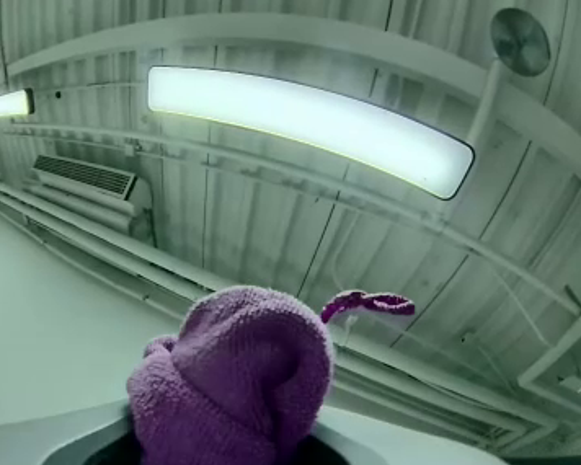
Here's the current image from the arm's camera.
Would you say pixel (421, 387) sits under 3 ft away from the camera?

no

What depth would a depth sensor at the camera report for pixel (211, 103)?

2.8 ft

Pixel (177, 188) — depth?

4.9 ft

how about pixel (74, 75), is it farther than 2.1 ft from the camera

yes

